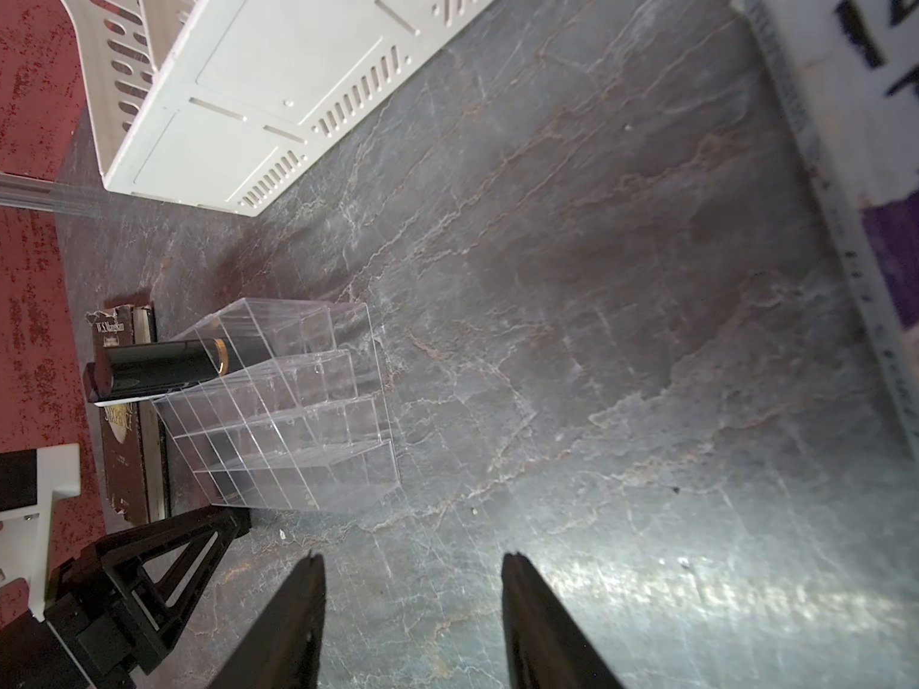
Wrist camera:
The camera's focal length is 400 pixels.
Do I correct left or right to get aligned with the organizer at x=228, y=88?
Should be left.
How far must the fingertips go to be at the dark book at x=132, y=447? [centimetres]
Around 43.1 centimetres, I'd say.
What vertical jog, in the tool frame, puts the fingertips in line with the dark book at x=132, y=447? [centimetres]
The up/down move of the end effector in its own frame that lines it up with the dark book at x=132, y=447 is 18.1 centimetres down.
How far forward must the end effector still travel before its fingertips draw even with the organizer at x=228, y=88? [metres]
The organizer at x=228, y=88: 0.137 metres.
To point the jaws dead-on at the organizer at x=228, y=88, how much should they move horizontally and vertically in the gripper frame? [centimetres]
The gripper should go 7.7 centimetres left and 10.5 centimetres up.
